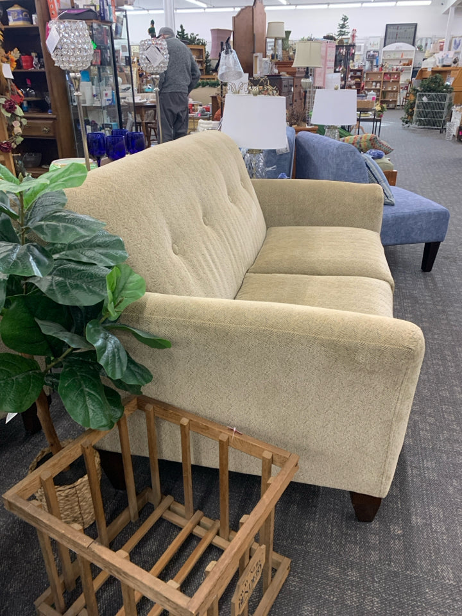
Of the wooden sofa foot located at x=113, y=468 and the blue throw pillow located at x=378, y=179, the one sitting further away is the blue throw pillow.
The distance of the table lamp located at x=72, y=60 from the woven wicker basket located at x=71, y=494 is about 5 feet.
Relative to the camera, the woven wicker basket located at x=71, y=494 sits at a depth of 7 feet.
